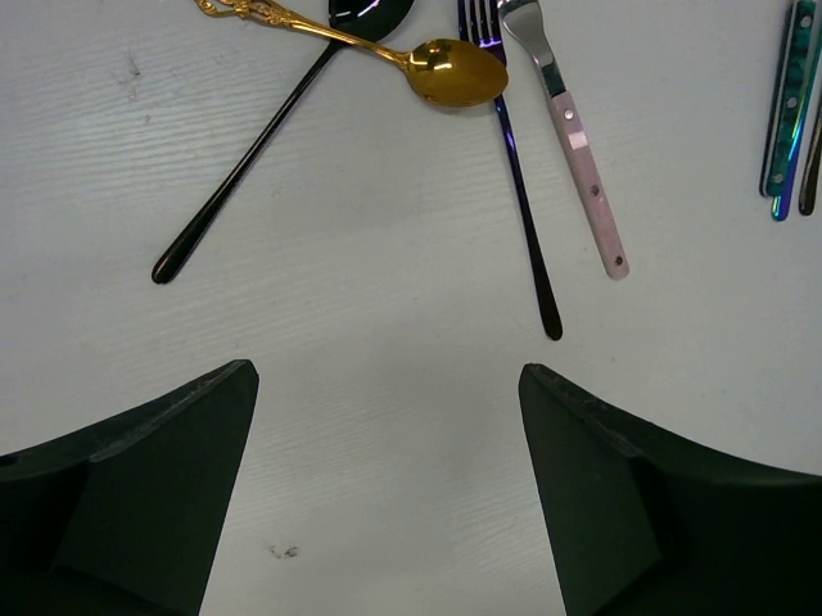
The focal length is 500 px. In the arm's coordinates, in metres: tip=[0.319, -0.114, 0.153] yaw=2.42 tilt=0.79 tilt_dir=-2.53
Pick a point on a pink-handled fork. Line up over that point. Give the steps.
Pink-handled fork: pixel (582, 149)
Where the gripper would land: (341, 317)
Error right in the picture ≈ 0.138 m
Error up in the picture ≈ 0.095 m
Picture right, in the arm's axes = (cos(yaw), sin(yaw)) = (cos(2.42), sin(2.42)) = (-0.751, 0.661)
Picture up, in the arm's axes = (-sin(yaw), cos(yaw)) = (-0.661, -0.751)
Move = error right * picture right + error up * picture up = 0.138 * (-0.751, 0.661) + 0.095 * (-0.661, -0.751) = (-0.166, 0.020) m
Goal = tip + move = (0.319, -0.114) + (-0.166, 0.020) = (0.153, -0.094) m
Length of the move = sqrt((-0.166)^2 + 0.020^2) = 0.167 m
Lined up to begin with (within 0.02 m)? 0.167 >= 0.02, so no
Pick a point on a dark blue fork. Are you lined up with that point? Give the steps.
Dark blue fork: pixel (520, 193)
Where the gripper would land: (341, 317)
Error right in the picture ≈ 0.102 m
Error up in the picture ≈ 0.070 m
Picture right, in the arm's axes = (cos(yaw), sin(yaw)) = (cos(2.42), sin(2.42)) = (-0.751, 0.661)
Picture up, in the arm's axes = (-sin(yaw), cos(yaw)) = (-0.661, -0.751)
Move = error right * picture right + error up * picture up = 0.102 * (-0.751, 0.661) + 0.070 * (-0.661, -0.751) = (-0.123, 0.015) m
Goal = tip + move = (0.319, -0.114) + (-0.123, 0.015) = (0.196, -0.099) m
Length of the move = sqrt((-0.123)^2 + 0.015^2) = 0.124 m
Lined up (within 0.02 m)? 0.124 >= 0.02, so no
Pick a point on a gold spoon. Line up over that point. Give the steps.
Gold spoon: pixel (452, 72)
Where the gripper would land: (341, 317)
Error right in the picture ≈ 0.056 m
Error up in the picture ≈ 0.128 m
Picture right, in the arm's axes = (cos(yaw), sin(yaw)) = (cos(2.42), sin(2.42)) = (-0.751, 0.661)
Picture up, in the arm's axes = (-sin(yaw), cos(yaw)) = (-0.661, -0.751)
Move = error right * picture right + error up * picture up = 0.056 * (-0.751, 0.661) + 0.128 * (-0.661, -0.751) = (-0.127, -0.059) m
Goal = tip + move = (0.319, -0.114) + (-0.127, -0.059) = (0.192, -0.173) m
Length of the move = sqrt((-0.127)^2 + (-0.059)^2) = 0.140 m
Lined up to begin with (within 0.02 m)? 0.140 >= 0.02, so no
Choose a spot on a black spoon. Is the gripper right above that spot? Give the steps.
Black spoon: pixel (261, 143)
Where the gripper would land: (341, 317)
Error right in the picture ≈ -0.040 m
Error up in the picture ≈ 0.091 m
Picture right, in the arm's axes = (cos(yaw), sin(yaw)) = (cos(2.42), sin(2.42)) = (-0.751, 0.661)
Picture up, in the arm's axes = (-sin(yaw), cos(yaw)) = (-0.661, -0.751)
Move = error right * picture right + error up * picture up = -0.040 * (-0.751, 0.661) + 0.091 * (-0.661, -0.751) = (-0.030, -0.095) m
Goal = tip + move = (0.319, -0.114) + (-0.030, -0.095) = (0.289, -0.209) m
Length of the move = sqrt((-0.030)^2 + (-0.095)^2) = 0.100 m
Lined up (within 0.02 m)? 0.100 >= 0.02, so no
